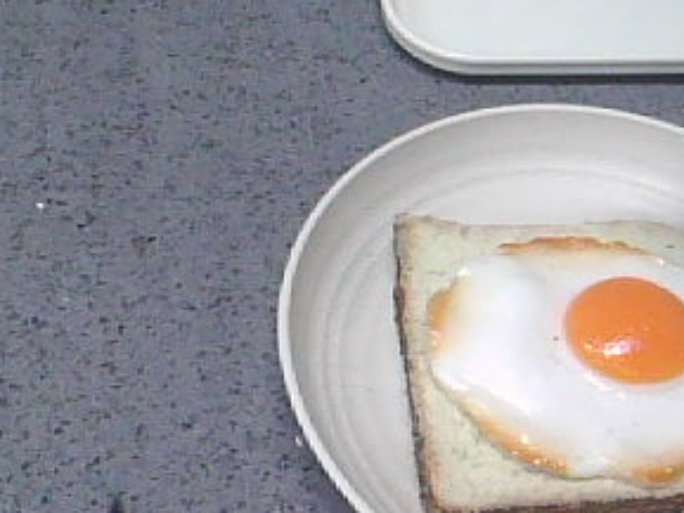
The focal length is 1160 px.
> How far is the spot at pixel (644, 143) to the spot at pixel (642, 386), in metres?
Straight line: 0.106 metres.
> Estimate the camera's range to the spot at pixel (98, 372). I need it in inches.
I'd estimate 13.9 inches.
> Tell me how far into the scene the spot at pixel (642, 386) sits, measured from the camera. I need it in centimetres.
Approximately 33.4 centimetres.
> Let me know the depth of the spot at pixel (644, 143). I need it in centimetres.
I'd estimate 40.3 centimetres.
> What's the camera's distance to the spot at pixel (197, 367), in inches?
Around 14.1 inches.
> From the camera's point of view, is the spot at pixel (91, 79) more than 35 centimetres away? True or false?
true
